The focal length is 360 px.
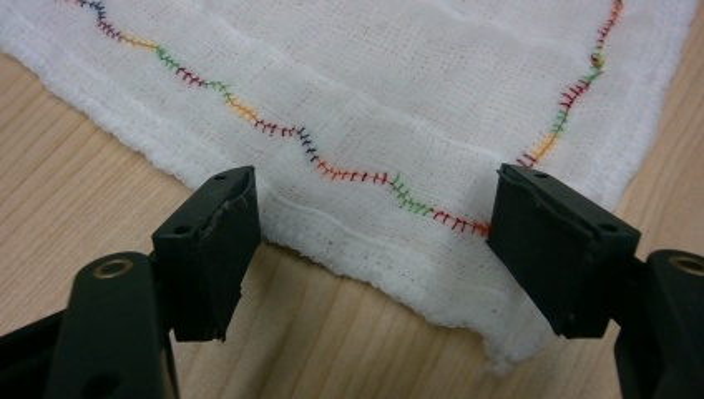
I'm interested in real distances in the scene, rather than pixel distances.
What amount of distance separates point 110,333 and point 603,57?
160 millimetres

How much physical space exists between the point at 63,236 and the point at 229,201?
2.55 inches

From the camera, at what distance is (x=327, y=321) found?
0.10 m

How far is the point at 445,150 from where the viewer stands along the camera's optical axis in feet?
0.34

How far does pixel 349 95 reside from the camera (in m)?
0.11

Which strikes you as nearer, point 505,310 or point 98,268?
point 98,268

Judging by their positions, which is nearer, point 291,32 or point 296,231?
point 296,231

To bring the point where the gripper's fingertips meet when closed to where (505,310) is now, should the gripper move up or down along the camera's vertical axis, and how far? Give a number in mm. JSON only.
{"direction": "down", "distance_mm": 23}

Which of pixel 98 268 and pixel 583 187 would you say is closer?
pixel 98 268

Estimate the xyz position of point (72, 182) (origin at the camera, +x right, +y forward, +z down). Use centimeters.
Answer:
(-8.5, 10.9, -0.5)

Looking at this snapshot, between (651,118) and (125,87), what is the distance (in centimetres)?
17.6

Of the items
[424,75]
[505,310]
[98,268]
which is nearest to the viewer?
[98,268]

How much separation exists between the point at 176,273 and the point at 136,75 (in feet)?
0.30

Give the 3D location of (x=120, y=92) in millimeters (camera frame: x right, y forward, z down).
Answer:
(-77, 120, -36)

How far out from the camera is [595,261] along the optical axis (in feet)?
0.21

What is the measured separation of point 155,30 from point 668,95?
180 mm

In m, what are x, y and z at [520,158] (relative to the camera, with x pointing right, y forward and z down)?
(0.050, 0.105, -0.012)

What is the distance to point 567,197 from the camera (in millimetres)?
75

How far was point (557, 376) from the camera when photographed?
9.3 centimetres

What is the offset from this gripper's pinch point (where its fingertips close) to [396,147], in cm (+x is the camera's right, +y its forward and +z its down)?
(0.3, -0.8, -2.2)

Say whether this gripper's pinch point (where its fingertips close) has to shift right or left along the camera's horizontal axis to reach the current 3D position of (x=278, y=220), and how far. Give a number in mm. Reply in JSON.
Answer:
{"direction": "left", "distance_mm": 32}

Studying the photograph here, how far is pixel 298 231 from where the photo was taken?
0.10 meters

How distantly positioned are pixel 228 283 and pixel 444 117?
0.08 m

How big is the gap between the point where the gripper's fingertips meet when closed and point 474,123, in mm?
43

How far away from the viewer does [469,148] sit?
103 millimetres

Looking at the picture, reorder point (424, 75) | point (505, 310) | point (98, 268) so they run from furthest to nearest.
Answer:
point (424, 75) → point (505, 310) → point (98, 268)

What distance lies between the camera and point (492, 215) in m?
0.09
